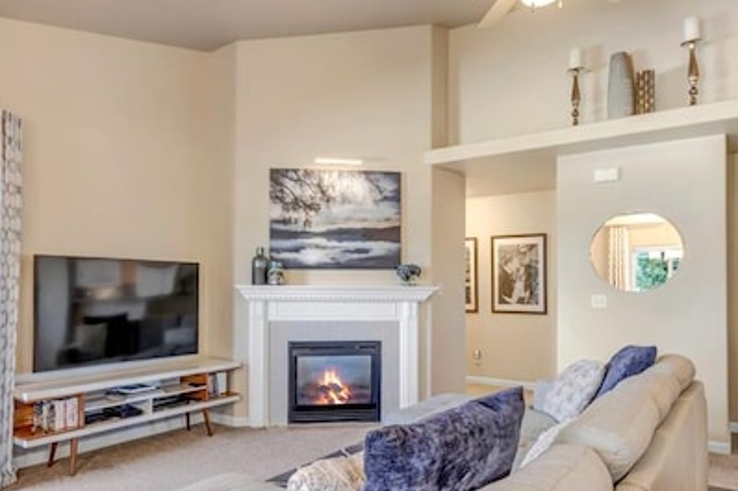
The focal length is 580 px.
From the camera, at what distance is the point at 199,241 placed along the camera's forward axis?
528 cm

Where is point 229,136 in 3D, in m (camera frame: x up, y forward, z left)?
(1.00, 5.30, 1.29)

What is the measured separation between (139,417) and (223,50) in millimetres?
3349

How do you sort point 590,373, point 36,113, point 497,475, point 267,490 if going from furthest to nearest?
1. point 36,113
2. point 590,373
3. point 267,490
4. point 497,475

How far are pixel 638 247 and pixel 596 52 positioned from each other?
1667mm

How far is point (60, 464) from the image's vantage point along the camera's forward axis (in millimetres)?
3897

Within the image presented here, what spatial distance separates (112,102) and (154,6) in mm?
858

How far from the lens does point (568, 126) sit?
5.12m

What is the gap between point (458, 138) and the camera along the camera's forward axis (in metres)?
5.71

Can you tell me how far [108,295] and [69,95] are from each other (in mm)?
1612

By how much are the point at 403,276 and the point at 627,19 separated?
2.78 meters

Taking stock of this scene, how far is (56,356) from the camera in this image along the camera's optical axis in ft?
13.1

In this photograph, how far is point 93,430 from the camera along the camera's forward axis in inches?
151

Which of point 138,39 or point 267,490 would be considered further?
point 138,39

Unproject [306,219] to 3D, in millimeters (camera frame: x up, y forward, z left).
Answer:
(229, 5268, 577)

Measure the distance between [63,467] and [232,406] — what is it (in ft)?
5.09

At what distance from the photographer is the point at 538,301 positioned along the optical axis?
7187 mm

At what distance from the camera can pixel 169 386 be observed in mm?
4666

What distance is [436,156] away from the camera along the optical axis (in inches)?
212

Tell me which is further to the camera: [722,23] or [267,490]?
[722,23]

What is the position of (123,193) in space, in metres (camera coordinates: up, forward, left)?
(0.43, 4.73, 2.06)

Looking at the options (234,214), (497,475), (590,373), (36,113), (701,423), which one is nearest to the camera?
(497,475)

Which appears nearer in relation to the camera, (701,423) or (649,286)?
(701,423)
